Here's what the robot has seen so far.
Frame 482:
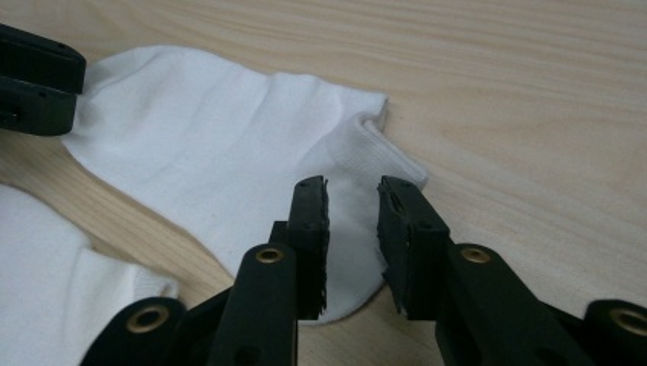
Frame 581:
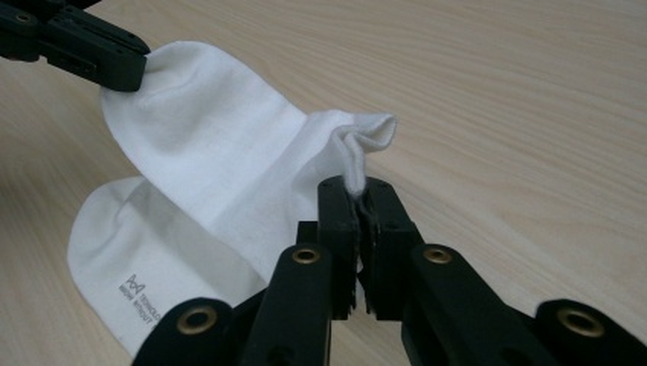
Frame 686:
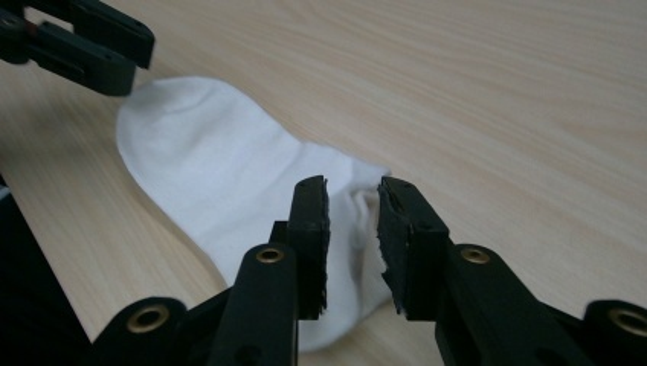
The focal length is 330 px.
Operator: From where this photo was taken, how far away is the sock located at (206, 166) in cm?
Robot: 18.6
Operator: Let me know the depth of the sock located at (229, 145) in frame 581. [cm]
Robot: 17.5
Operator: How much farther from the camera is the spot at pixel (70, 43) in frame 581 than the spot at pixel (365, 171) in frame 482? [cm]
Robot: 4.5
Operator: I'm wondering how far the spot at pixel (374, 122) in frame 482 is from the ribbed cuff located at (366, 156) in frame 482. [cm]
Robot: 1.8
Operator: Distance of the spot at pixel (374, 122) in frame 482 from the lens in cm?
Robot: 12.0
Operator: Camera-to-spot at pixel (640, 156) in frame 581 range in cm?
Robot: 20.0
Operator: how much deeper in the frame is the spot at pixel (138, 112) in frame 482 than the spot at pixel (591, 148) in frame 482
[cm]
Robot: 4.8
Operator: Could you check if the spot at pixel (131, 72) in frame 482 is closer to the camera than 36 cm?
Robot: Yes.
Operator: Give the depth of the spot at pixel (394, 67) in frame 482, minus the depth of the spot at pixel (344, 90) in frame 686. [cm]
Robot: -7.1
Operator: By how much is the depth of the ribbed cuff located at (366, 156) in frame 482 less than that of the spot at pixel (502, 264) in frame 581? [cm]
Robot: 6.3
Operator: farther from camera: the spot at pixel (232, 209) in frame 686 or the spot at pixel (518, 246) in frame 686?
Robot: spot at pixel (232, 209) in frame 686
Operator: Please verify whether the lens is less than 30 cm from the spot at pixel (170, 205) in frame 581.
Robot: Yes.
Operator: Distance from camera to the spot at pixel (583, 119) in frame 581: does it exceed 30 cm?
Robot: No.
